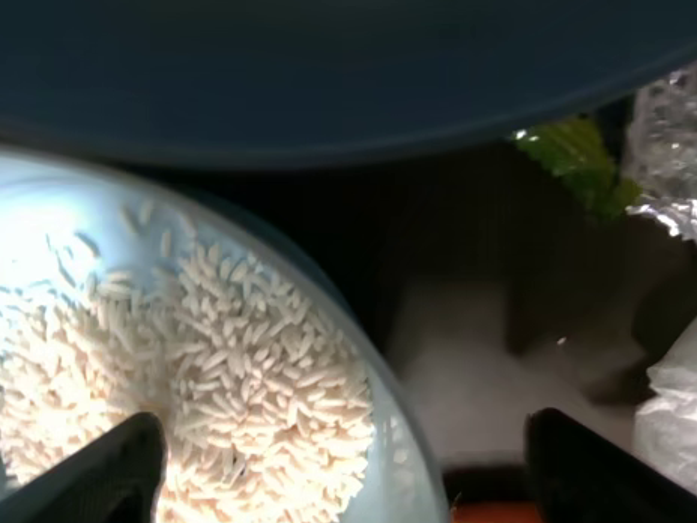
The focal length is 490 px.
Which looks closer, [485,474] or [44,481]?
[44,481]

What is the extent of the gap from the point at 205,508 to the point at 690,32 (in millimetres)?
118

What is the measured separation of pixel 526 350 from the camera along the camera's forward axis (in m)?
0.111

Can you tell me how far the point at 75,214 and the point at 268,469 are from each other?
0.066 meters

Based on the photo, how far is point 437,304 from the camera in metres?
0.109

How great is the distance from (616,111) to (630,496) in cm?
6.4

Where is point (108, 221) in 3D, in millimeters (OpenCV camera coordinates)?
(-48, -8, 97)

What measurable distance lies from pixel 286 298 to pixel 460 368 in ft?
0.146

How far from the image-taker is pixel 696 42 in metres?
0.047

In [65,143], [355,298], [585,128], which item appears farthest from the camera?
[355,298]

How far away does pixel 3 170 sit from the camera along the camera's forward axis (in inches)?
3.45

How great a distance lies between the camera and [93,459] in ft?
0.236

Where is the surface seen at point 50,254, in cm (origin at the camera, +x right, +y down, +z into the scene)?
(-6.1, -0.1, 9.9)

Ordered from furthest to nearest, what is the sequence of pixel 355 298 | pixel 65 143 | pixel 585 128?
pixel 355 298, pixel 585 128, pixel 65 143

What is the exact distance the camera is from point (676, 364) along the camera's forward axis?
0.097m

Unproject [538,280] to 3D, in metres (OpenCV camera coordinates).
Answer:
(0.041, 0.004, 0.106)

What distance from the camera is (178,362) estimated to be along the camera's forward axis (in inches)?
4.02

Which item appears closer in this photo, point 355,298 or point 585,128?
point 585,128

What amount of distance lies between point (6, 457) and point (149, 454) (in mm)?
45

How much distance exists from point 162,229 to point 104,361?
3.2cm

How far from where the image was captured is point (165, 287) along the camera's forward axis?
100mm

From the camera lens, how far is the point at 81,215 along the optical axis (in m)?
0.097

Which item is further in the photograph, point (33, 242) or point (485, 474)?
point (485, 474)
